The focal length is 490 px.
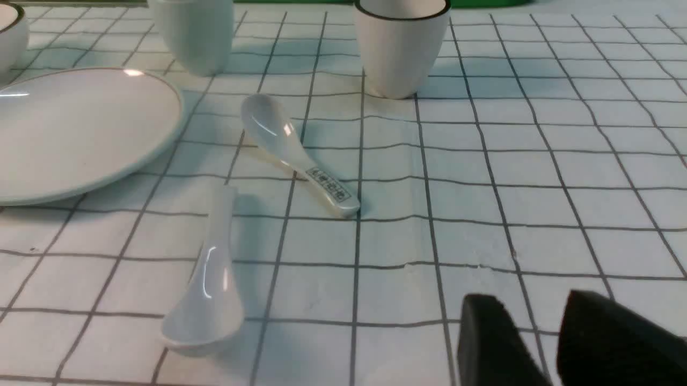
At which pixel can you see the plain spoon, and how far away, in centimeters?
[209,279], 27.9 centimeters

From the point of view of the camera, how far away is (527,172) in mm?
355

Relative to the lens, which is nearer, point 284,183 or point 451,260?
point 451,260

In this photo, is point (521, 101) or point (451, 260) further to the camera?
point (521, 101)

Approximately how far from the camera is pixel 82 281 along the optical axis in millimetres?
280

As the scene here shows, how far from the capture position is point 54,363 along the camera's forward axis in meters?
0.242

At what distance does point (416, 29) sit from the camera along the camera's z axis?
14.72 inches

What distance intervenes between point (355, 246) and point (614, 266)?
0.153 meters

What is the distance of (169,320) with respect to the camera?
0.258 metres

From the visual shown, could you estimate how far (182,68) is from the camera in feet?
1.561

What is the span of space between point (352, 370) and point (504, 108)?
0.910 feet

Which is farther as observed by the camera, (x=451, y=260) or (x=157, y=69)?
(x=157, y=69)

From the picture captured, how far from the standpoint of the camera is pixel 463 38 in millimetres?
526

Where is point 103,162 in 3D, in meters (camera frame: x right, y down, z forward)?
(-0.181, -0.029, 0.354)

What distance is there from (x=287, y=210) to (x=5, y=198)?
0.577 ft

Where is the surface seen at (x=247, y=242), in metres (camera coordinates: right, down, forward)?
(-0.066, 0.025, 0.304)

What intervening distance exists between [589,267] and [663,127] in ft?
0.616

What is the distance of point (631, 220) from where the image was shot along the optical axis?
1.039ft
